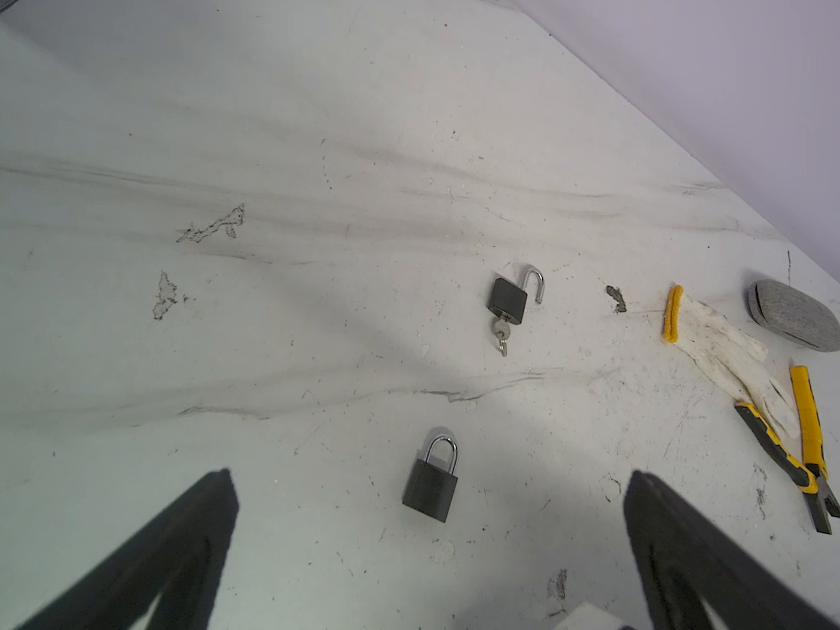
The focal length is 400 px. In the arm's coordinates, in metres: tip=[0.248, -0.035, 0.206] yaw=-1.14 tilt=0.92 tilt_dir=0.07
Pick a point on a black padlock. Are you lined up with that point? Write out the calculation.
Black padlock: pixel (430, 486)
Where the gripper would land if lowered straight down: (304, 463)
Offset right in the picture ≈ 0.083 m
Offset up in the picture ≈ -0.015 m
Picture right, in the arm's axes = (cos(yaw), sin(yaw)) = (cos(-1.14), sin(-1.14)) = (0.418, -0.909)
Picture up, in the arm's axes = (-sin(yaw), cos(yaw)) = (0.909, 0.418)
Move = offset right · picture right + offset up · picture up = 0.083 · (0.418, -0.909) + (-0.015) · (0.909, 0.418) = (0.021, -0.082) m
Goal = tip + move = (0.248, -0.035) + (0.021, -0.082) = (0.269, -0.117) m
Distance to move = √(0.021² + (-0.082)²) = 0.085 m
Lined up (within 0.02 m)? 0.085 ≥ 0.02, so no
